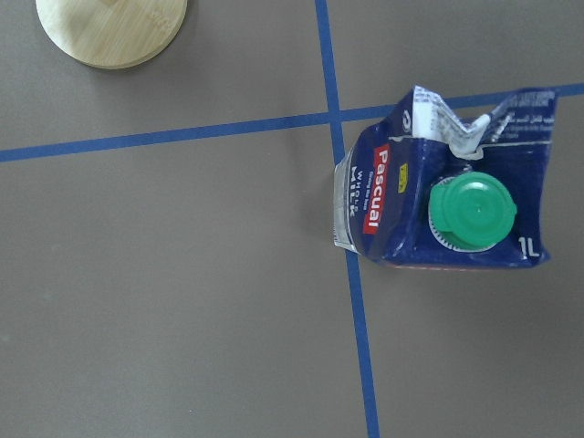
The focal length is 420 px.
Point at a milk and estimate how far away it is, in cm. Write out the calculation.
Location: (452, 206)
Opposite edges: (443, 267), (445, 102)
Size in the image = √((445 - 443)² + (267 - 102)²) = 165 px
Physical size ≈ 6.7 cm
Distance = focal length · physical size / size in the image = 420 · 6.7 / 165 = 17.1 cm
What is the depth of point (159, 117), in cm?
36.7
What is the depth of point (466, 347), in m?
0.364
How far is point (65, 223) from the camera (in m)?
0.365
